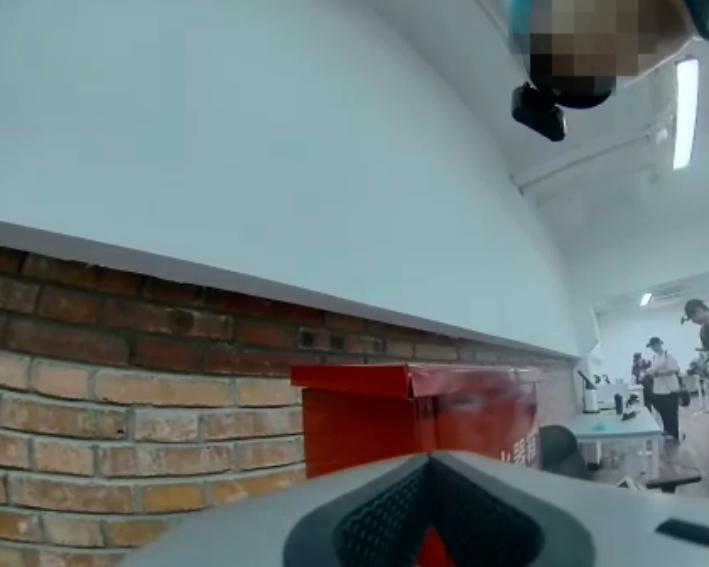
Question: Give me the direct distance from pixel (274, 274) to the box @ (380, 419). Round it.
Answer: about 29 cm

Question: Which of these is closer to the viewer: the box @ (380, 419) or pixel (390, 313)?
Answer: the box @ (380, 419)

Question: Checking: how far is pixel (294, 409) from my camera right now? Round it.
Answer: about 48 cm

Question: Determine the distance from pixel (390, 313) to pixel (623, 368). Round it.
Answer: about 388 cm

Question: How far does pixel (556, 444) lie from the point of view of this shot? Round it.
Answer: about 73 cm

